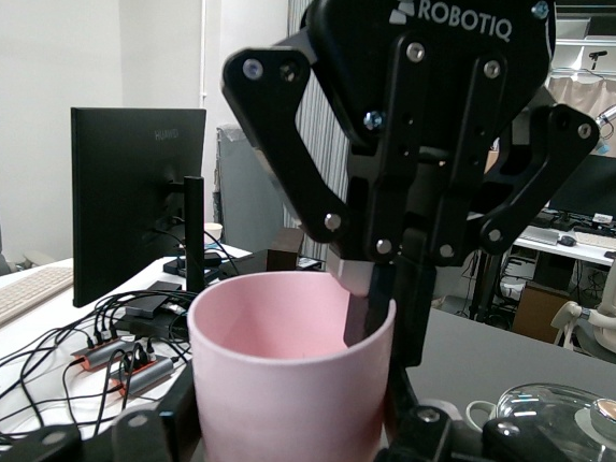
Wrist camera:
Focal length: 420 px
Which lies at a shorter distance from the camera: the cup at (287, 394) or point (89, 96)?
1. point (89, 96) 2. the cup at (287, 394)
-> 2. the cup at (287, 394)
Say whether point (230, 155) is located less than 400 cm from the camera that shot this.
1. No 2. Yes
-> 2. Yes
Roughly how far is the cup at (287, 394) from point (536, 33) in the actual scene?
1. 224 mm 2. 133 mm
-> 2. 133 mm
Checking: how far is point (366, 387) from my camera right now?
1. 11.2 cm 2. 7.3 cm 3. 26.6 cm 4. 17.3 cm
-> 1. 11.2 cm
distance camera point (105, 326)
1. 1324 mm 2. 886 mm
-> 2. 886 mm
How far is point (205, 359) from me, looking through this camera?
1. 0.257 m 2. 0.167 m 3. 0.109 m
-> 3. 0.109 m
